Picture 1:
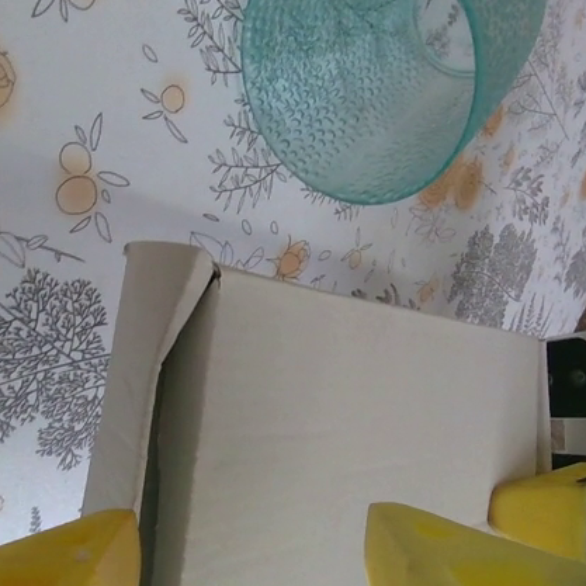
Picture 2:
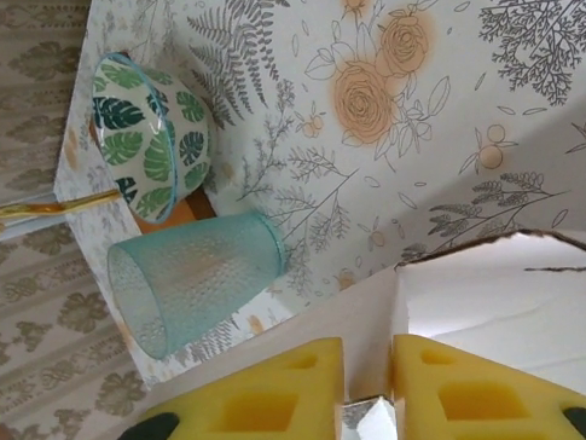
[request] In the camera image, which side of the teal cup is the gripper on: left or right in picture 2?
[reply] right
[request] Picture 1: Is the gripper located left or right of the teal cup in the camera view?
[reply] left
